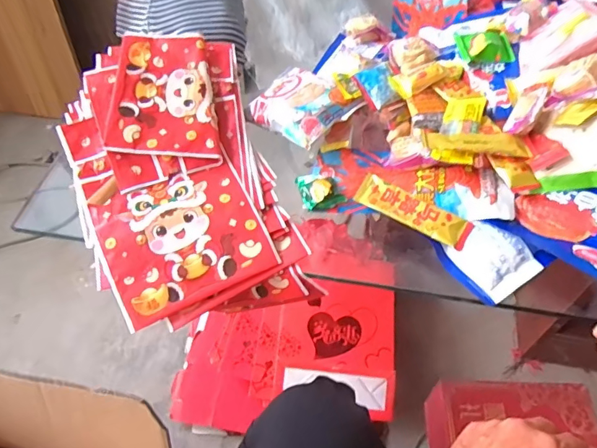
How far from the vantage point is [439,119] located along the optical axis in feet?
1.61

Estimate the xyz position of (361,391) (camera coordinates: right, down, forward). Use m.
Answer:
(0.097, 0.256, 0.717)

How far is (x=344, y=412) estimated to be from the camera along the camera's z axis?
397 mm

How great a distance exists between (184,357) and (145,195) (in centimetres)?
50.3

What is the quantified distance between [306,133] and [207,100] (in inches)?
4.31

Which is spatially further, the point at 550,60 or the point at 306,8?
the point at 306,8

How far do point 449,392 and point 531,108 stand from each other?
0.37m

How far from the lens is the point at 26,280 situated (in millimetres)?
953

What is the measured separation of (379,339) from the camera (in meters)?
0.76

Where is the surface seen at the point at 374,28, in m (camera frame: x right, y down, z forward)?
(0.095, -0.245, 0.585)

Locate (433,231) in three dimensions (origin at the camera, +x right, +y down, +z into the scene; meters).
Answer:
(0.121, 0.006, 0.421)

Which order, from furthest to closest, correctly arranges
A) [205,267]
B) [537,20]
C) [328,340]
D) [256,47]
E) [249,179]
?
[256,47]
[328,340]
[537,20]
[249,179]
[205,267]

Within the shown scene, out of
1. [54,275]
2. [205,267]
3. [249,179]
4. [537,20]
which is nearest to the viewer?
[205,267]

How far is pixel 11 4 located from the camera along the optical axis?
1018mm

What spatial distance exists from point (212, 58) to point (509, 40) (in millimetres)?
335

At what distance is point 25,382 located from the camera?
0.49m

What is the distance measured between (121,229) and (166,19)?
0.946ft

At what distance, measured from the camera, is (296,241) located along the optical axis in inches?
17.32

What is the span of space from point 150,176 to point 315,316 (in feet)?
1.33

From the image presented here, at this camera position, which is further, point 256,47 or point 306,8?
point 256,47

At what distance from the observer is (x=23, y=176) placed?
1.13 meters

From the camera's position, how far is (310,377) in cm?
72.8

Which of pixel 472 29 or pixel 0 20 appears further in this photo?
pixel 0 20
